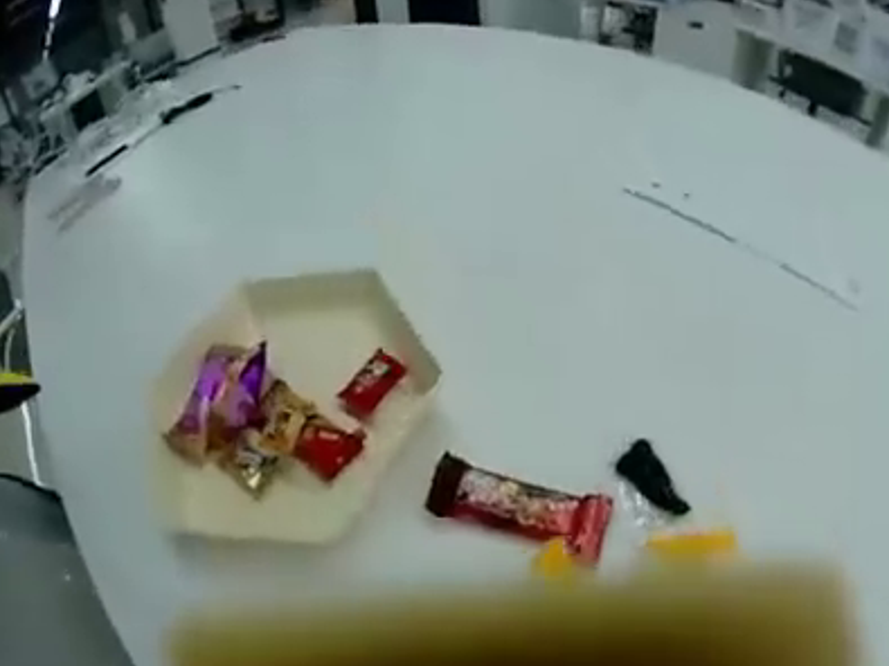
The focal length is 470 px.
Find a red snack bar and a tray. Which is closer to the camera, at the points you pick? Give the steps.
Red snack bar: at (489, 498), depth: about 24.5 cm
Tray: at (325, 322), depth: about 32.8 cm
Compare the depths: 24.5 < 32.8
Closer: red snack bar
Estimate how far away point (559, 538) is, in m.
0.237
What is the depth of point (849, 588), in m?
0.216
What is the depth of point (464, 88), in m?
0.645
